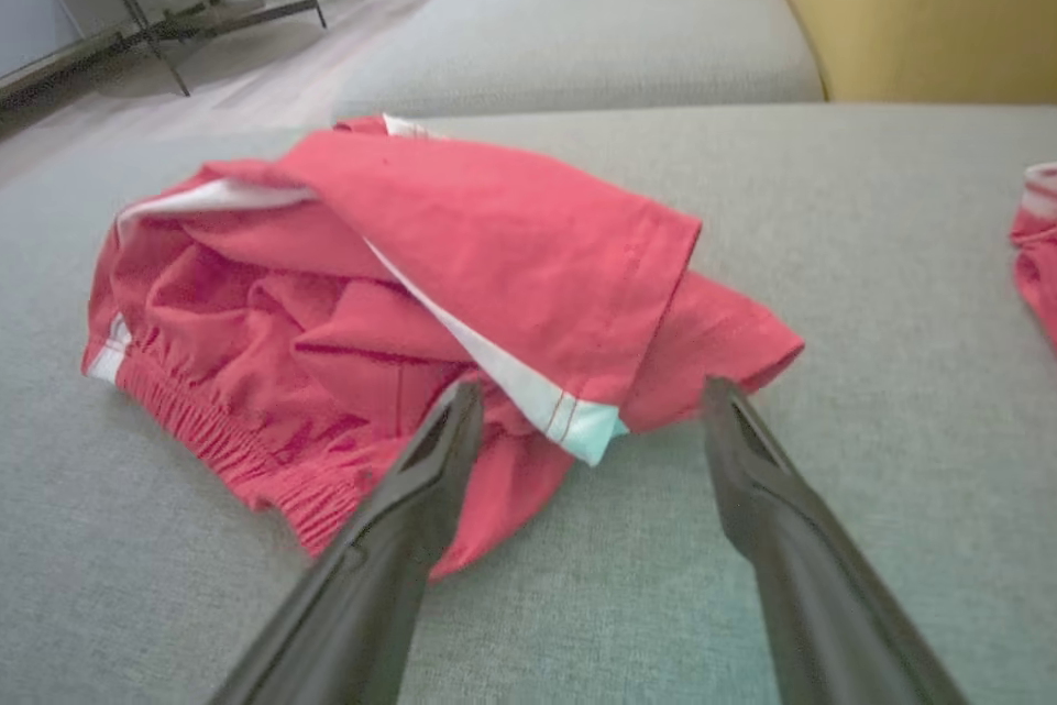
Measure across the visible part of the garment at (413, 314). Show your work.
True size ~ 16.8 cm
Edge pixels: (191, 450), (619, 189)
Size in the image = sqrt((619 - 191)**2 + (450 - 189)**2) = 501 px
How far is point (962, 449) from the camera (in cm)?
17.2
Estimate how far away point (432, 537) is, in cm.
8.2
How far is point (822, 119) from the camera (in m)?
0.347
